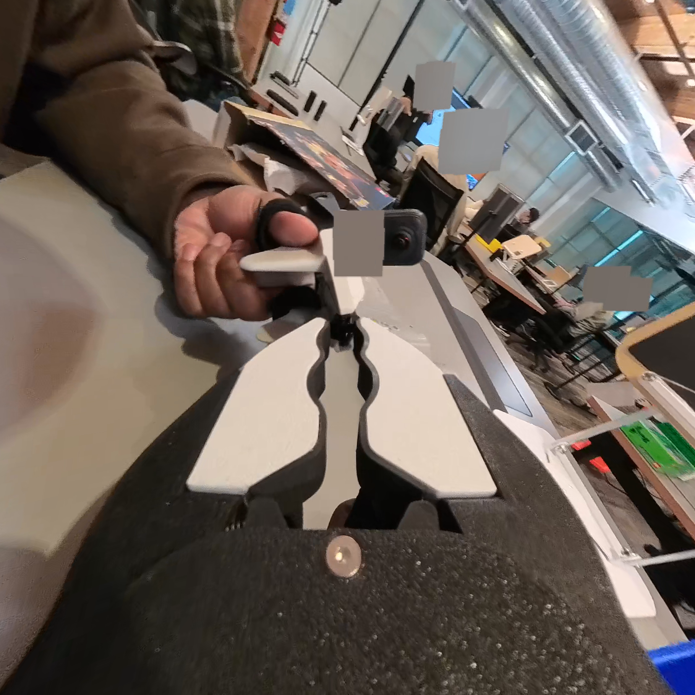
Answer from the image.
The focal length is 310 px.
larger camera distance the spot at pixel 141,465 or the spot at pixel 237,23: The spot at pixel 237,23
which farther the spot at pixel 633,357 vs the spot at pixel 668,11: The spot at pixel 668,11
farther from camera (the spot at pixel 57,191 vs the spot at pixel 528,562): The spot at pixel 57,191
